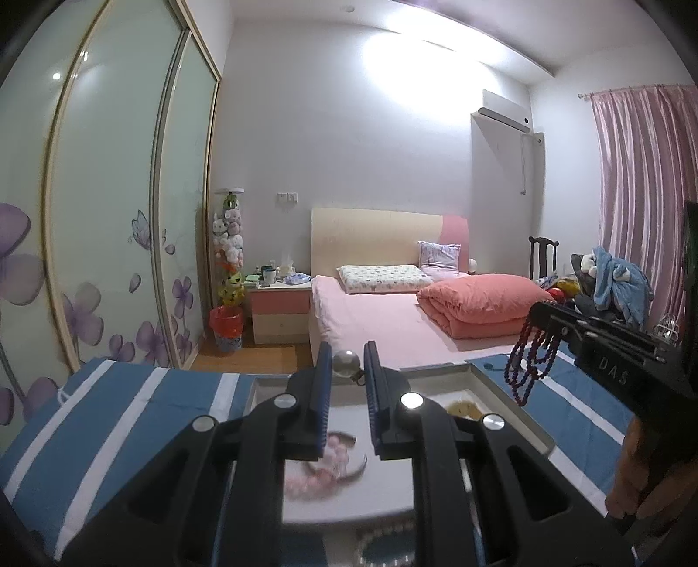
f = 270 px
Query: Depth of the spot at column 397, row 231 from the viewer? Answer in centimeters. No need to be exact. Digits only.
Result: 224
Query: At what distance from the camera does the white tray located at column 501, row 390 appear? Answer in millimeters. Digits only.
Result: 303
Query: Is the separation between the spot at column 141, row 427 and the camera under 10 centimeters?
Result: no
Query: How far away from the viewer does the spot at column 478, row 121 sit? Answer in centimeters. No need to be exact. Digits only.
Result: 221
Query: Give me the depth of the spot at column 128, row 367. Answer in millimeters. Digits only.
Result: 336
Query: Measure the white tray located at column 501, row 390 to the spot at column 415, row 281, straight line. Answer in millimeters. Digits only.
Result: 1619
